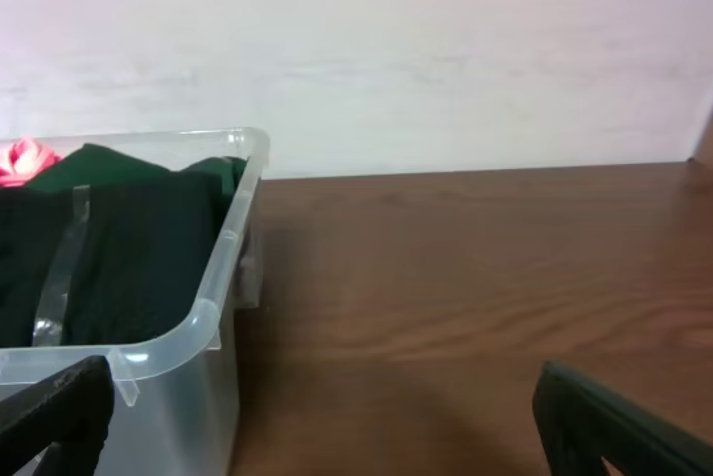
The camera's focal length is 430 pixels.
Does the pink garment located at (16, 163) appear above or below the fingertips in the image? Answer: above
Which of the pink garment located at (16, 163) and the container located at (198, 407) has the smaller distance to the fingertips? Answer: the container
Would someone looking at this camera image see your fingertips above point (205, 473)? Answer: yes
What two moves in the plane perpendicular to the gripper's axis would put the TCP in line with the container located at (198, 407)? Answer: left by 6.0 cm; down by 8.9 cm
